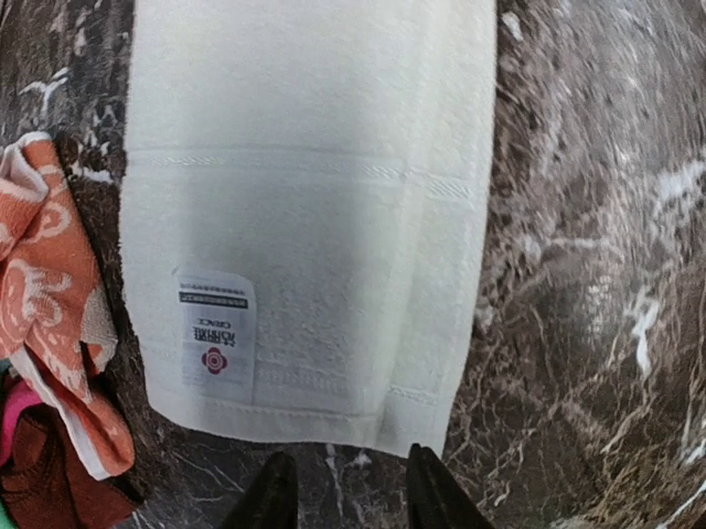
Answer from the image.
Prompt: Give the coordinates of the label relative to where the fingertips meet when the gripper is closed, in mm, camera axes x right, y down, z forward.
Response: (-48, -42, 38)

